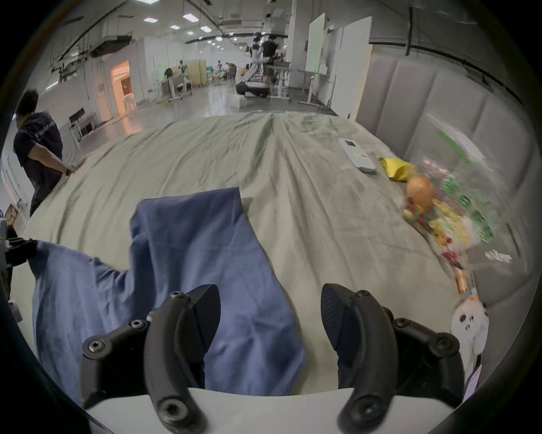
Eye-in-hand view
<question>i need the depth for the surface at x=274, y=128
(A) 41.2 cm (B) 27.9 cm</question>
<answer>(A)</answer>
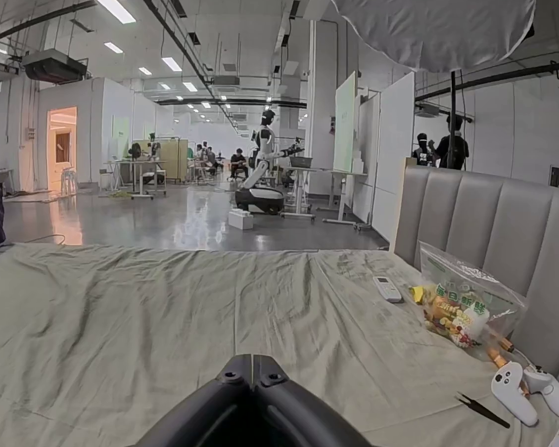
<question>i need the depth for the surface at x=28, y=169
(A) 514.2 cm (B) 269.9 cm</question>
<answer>(A)</answer>
